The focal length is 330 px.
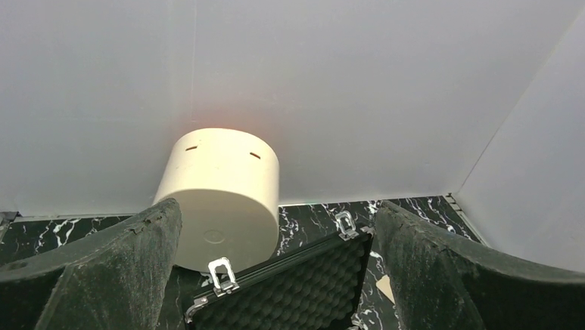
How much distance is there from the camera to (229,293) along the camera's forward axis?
37.8 centimetres

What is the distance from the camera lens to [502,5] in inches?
26.03

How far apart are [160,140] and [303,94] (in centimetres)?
31.1

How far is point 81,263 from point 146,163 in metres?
0.669

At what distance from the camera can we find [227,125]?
683 mm

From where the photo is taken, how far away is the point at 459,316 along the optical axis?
0.266ft

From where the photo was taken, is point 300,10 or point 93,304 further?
point 300,10

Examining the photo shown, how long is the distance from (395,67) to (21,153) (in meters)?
0.765

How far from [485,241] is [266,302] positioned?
702mm

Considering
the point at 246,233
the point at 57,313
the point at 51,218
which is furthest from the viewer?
the point at 51,218

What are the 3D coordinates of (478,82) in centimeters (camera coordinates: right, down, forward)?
(43.5, -19.3, 77.3)

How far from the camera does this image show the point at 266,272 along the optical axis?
412mm

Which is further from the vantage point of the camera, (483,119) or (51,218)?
(483,119)

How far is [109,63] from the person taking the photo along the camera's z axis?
55.0 cm

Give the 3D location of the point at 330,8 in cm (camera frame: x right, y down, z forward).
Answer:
(6.7, -27.9, 58.6)

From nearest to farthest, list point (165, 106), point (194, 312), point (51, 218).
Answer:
1. point (194, 312)
2. point (165, 106)
3. point (51, 218)

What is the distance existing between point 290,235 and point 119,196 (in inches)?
15.67

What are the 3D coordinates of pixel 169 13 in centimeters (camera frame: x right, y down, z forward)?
(-20.2, -24.7, 52.8)

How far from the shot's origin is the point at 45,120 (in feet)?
1.908

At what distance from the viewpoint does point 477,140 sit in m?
0.899

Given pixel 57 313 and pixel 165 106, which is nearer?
pixel 57 313

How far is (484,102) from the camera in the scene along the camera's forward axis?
2.681ft

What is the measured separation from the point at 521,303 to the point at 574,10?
36.14 inches
